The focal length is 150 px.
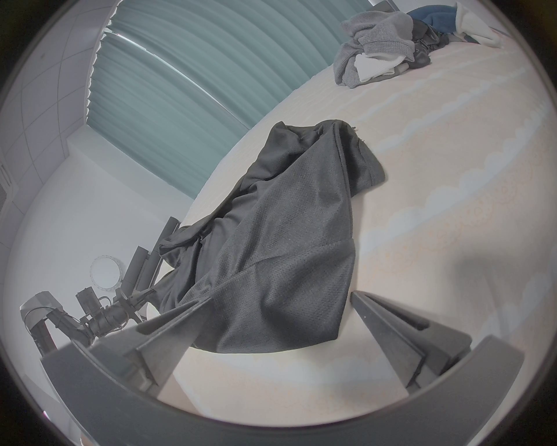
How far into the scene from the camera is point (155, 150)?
1.619 meters

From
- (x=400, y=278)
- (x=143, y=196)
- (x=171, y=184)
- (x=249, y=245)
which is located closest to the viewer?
(x=400, y=278)

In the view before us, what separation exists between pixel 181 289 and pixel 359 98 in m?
0.465

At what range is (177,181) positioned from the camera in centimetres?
208.6

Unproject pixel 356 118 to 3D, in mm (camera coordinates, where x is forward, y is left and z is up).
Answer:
(158, -104, 138)

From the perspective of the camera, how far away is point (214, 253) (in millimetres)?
230

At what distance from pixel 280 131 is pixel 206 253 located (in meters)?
0.242

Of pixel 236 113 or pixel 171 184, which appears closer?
pixel 236 113

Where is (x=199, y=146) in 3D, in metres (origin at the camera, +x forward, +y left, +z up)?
(1.612, 0.974, 0.953)

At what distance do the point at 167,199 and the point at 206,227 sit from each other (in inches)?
94.43

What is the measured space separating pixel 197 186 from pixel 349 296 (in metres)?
2.541

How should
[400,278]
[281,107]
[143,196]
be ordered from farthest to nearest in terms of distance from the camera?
[143,196] > [281,107] > [400,278]

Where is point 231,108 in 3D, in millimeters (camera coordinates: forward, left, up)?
(1245, 468, 1156)

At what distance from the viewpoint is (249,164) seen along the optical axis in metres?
0.385

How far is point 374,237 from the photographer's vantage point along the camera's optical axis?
8.4 centimetres

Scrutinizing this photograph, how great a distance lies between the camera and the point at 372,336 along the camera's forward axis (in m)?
0.060

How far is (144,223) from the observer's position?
1871 mm

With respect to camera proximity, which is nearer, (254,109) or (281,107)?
(281,107)

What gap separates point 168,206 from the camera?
2062 millimetres

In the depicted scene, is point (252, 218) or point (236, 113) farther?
point (236, 113)

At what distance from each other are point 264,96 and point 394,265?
1633 millimetres

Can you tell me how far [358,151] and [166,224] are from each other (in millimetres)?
2570

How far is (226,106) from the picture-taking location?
1235 mm
